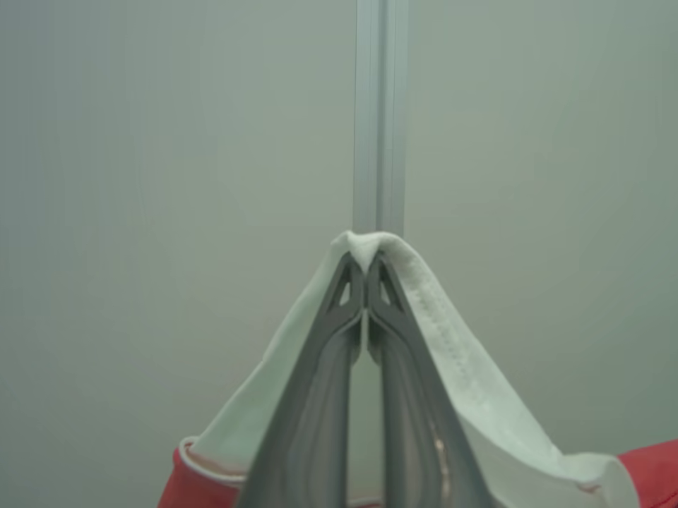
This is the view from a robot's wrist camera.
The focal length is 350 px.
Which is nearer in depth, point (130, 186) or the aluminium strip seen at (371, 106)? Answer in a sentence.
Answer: Looking at point (130, 186) and the aluminium strip seen at (371, 106), what sits nearer the lens is point (130, 186).
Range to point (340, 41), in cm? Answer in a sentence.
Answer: Seen from the camera, point (340, 41) lies at a depth of 38.9 cm.
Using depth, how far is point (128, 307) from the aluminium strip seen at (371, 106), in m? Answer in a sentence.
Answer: The aluminium strip seen at (371, 106) lies at a distance from point (128, 307) of about 0.337 m.
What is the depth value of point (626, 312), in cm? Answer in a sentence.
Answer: The camera sees point (626, 312) at a depth of 56.9 cm.
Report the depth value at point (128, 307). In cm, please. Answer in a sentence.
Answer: Point (128, 307) sits 33.2 cm from the camera.
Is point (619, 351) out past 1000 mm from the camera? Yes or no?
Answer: No
